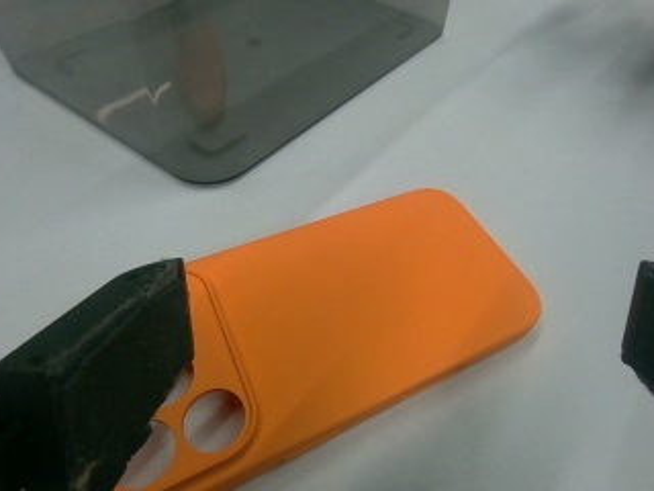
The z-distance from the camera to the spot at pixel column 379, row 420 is 14 centimetres.
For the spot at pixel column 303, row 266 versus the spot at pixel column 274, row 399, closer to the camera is the spot at pixel column 274, row 399.
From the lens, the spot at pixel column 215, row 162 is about 21 centimetres away.
